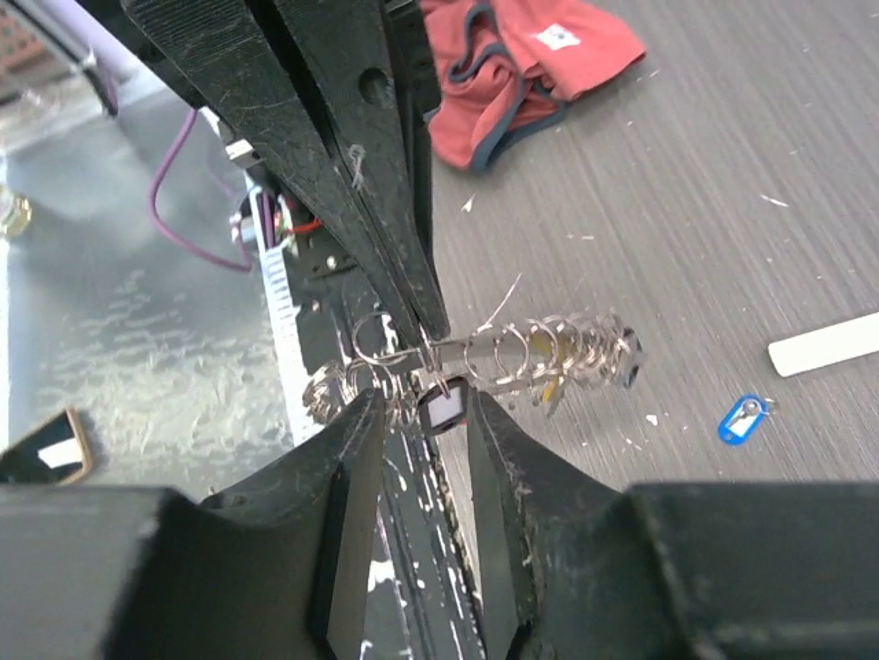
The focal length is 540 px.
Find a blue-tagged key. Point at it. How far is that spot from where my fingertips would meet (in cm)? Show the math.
Where the fingertips would meet: pixel (424, 401), depth ≈ 14.9 cm
Blue-tagged key: pixel (749, 411), depth ≈ 45.5 cm
Forward = object depth − fingertip depth = 45.5 − 14.9 = 30.6 cm
Right of the fingertips ≈ 27.2 cm
Down from the fingertips ≈ 4.6 cm
Distance = √(forward² + right² + down²) = √(30.6² + 27.2² + 4.6²) = 41.2 cm
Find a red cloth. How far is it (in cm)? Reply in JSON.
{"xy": [514, 61], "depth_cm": 53.3}
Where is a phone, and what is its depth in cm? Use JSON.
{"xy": [52, 457], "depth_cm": 57.2}
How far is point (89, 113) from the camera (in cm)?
72.7
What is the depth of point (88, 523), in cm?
3.3
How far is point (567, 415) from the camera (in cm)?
48.7
